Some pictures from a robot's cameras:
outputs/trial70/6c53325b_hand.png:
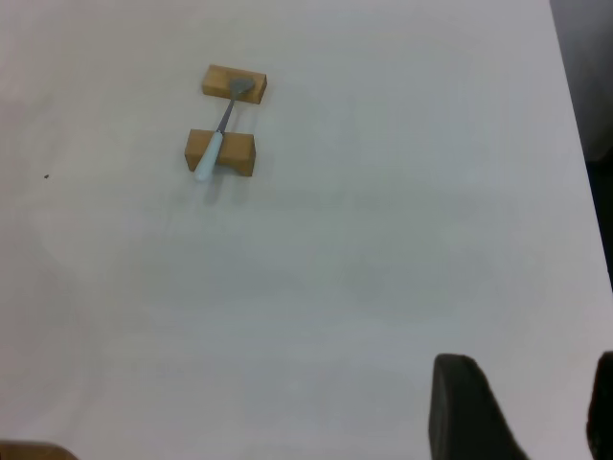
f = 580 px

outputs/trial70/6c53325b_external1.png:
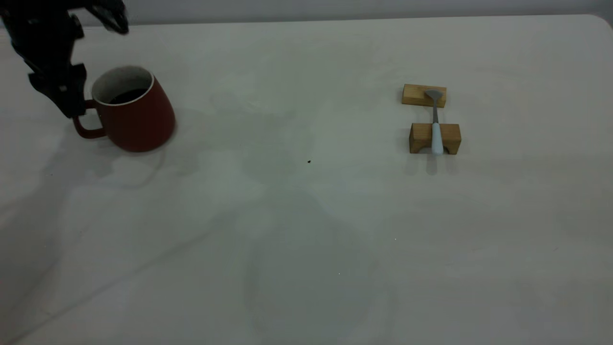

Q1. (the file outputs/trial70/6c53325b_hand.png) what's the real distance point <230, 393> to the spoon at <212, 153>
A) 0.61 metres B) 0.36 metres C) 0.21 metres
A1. C

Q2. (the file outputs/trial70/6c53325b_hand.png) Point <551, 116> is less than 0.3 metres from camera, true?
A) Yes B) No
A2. B

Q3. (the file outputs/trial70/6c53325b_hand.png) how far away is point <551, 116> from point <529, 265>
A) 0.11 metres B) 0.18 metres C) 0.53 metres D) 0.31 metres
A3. B

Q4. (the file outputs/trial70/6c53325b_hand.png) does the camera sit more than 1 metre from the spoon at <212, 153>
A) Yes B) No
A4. B

